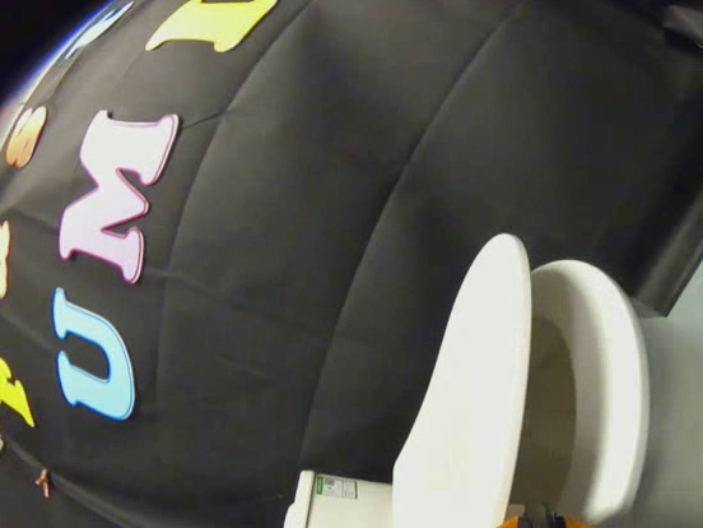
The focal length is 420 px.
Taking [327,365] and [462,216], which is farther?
[327,365]

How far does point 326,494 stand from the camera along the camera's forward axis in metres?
0.516

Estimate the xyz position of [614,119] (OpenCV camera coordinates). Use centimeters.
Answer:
(43.3, -33.7, 62.7)

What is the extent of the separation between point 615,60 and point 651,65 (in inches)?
3.17

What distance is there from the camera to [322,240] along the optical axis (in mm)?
752

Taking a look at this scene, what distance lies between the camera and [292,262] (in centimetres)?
76.8

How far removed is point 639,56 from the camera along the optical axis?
0.588 m

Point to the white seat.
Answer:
[606,389]

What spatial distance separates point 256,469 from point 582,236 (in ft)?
3.054

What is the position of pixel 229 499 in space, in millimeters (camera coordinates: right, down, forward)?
(-397, 639, 925)

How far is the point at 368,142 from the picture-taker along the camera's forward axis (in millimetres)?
704

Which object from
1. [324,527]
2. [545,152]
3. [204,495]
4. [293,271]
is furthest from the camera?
[204,495]

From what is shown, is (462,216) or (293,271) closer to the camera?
(462,216)

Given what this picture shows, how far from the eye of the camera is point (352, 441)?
83.9 cm

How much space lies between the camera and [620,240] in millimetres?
673

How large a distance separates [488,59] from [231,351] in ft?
2.532

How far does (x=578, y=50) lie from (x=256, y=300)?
0.784 m

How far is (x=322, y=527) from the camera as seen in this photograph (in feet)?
1.493
